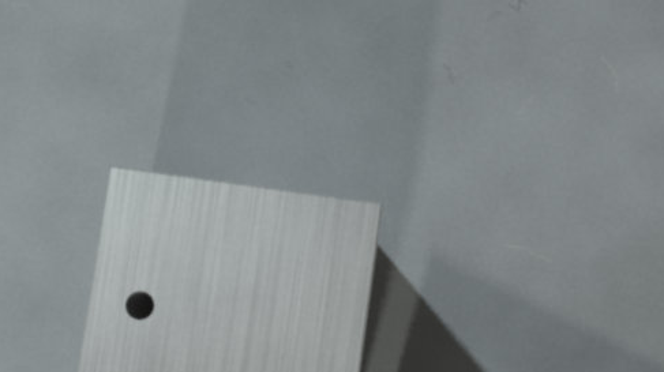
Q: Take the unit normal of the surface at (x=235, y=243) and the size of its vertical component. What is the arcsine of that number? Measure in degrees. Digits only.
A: 90
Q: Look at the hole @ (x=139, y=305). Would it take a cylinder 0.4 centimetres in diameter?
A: yes
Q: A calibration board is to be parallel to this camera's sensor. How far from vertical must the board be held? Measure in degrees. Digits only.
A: 80
